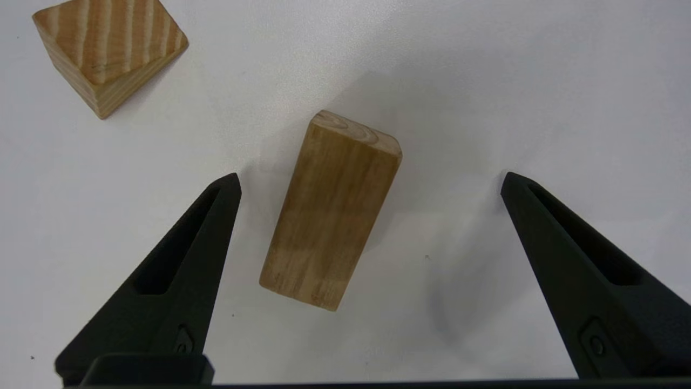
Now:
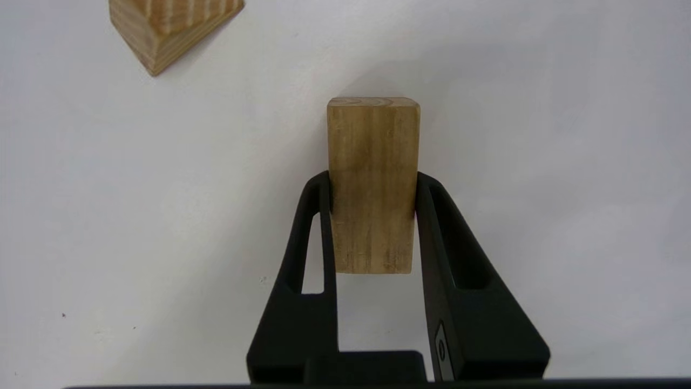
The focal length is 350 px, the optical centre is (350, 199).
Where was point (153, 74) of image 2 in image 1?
[101, 117]
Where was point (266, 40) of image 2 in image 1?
[214, 79]
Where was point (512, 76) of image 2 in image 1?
[470, 108]
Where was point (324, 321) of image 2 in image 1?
on the gripper
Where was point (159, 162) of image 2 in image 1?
[115, 203]
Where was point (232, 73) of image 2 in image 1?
[182, 113]
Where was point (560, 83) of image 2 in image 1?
[520, 113]
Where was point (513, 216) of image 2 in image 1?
[481, 248]
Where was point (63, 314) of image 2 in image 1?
[32, 357]
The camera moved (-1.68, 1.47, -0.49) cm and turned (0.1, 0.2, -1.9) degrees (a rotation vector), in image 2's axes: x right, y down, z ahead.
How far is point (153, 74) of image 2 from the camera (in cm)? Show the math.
Same point in image 1: (101, 117)
Lens distortion: small
Corrected for the turn = (101, 117) rotated by (-0.1, -0.2, 1.9) degrees = (102, 109)
Disparity in x = 102 - 153 = -51 px
Pixels from centre = 102 - 350 = -248 px
Depth = (focal length * move right - pixels from centre * move ahead) / disparity = (350 * (-1.68) - (-248) * (-0.49)) / (-51) = (-588 - 121.52) / (-51) = -709.52 / (-51) = 13.9 cm
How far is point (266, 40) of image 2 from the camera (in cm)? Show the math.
Same point in image 1: (214, 79)
Lens distortion: small
Corrected for the turn = (214, 79) rotated by (-0.1, -0.2, 1.9) degrees = (217, 75)
Disparity in x = 217 - 266 = -49 px
Pixels from centre = 217 - 350 = -133 px
Depth = (focal length * move right - pixels from centre * move ahead) / disparity = (350 * (-1.68) - (-133) * (-0.49)) / (-49) = (-588 - 65.17) / (-49) = -653.17 / (-49) = 13.3 cm
